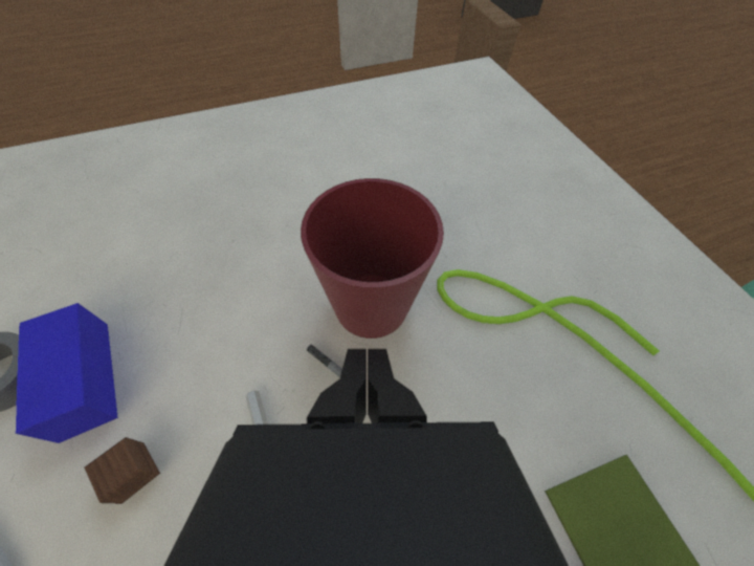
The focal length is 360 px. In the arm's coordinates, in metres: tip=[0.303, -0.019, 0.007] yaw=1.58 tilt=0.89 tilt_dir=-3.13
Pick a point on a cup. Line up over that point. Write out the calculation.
Cup: pixel (372, 249)
Spot straight below the gripper: (367, 397)
Gap right in the image ~ 0.004 m
Gap up in the image ~ 0.099 m
Image right, in the arm's axes = (cos(yaw), sin(yaw)) = (cos(1.58), sin(1.58)) = (-0.009, 1.000)
Image up, in the arm's axes = (-sin(yaw), cos(yaw)) = (-1.000, -0.009)
Move = gap right * image right + gap up * image up = 0.004 * (-0.009, 1.000) + 0.099 * (-1.000, -0.009) = (-0.099, 0.003) m
New position = tip + move = (0.303, -0.019) + (-0.099, 0.003) = (0.204, -0.016) m
Distance to move = sqrt((-0.099)**2 + 0.003**2) = 0.099 m
Lined up to begin with (within 0.02 m)? 0.099 >= 0.02, so no
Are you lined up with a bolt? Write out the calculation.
Bolt: pixel (325, 360)
Spot straight below the gripper: (367, 397)
Gap right in the image ~ -0.029 m
Gap up in the image ~ 0.024 m
Image right, in the arm's axes = (cos(yaw), sin(yaw)) = (cos(1.58), sin(1.58)) = (-0.009, 1.000)
Image up, in the arm's axes = (-sin(yaw), cos(yaw)) = (-1.000, -0.009)
Move = gap right * image right + gap up * image up = -0.029 * (-0.009, 1.000) + 0.024 * (-1.000, -0.009) = (-0.024, -0.029) m
New position = tip + move = (0.303, -0.019) + (-0.024, -0.029) = (0.279, -0.048) m
Distance to move = sqrt((-0.024)**2 + (-0.029)**2) = 0.038 m
Lined up (within 0.02 m)? 0.038 >= 0.02, so no
